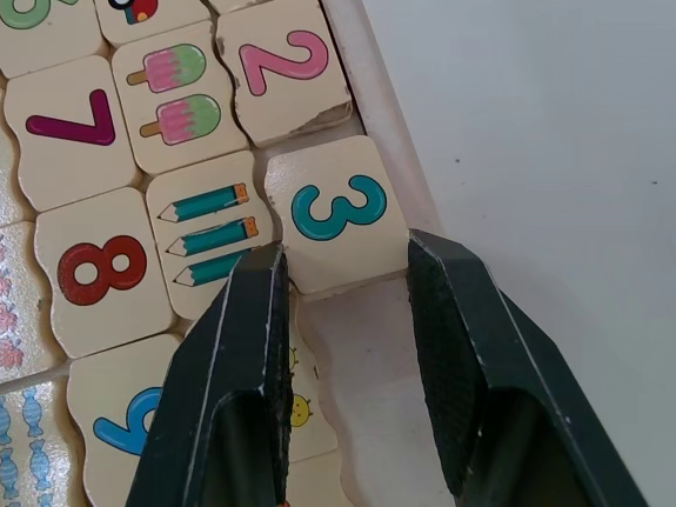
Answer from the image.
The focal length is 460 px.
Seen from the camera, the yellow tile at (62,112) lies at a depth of eleven centimetres.
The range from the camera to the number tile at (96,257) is eleven centimetres.
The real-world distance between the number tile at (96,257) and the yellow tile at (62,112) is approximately four centimetres.
